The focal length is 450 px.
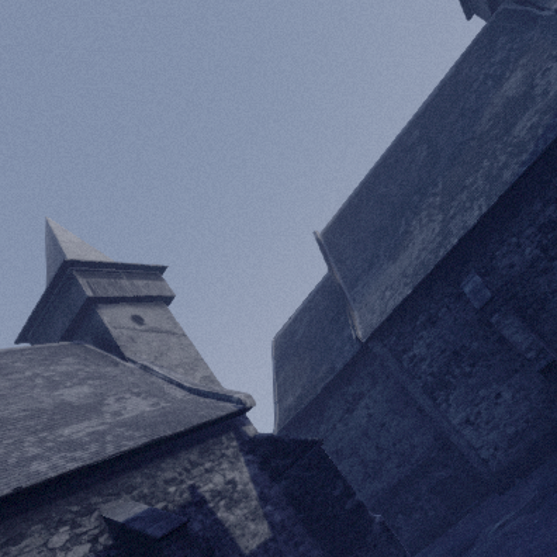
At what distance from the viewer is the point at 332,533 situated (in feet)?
37.4

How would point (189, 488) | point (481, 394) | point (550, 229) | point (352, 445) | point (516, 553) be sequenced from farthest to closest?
point (352, 445) → point (481, 394) → point (550, 229) → point (189, 488) → point (516, 553)

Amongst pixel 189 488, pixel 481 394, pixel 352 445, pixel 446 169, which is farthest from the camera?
pixel 352 445

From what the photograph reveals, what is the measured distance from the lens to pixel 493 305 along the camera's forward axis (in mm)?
13193

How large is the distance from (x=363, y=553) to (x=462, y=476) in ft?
20.3

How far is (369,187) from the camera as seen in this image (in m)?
20.5

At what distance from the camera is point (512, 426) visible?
1362 centimetres

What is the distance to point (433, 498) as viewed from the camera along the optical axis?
16.0 meters

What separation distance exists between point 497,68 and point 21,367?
19.1 meters

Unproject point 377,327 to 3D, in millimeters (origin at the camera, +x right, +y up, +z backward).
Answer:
(3731, -1806, -16172)

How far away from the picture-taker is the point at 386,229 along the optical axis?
1832 centimetres

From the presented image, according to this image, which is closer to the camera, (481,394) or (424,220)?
(481,394)

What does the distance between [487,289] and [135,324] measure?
41.4 ft

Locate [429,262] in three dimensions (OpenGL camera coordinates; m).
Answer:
(5.36, 0.56, -15.19)

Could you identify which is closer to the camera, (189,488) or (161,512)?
(161,512)

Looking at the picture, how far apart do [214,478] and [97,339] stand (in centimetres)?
798

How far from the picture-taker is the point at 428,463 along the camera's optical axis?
16028 millimetres

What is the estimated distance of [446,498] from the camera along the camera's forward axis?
16.0m

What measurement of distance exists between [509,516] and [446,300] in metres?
6.89

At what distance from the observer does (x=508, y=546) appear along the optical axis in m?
9.58

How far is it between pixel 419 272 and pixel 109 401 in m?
10.5

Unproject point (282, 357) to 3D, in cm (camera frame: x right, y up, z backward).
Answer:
(33, -402, -2271)
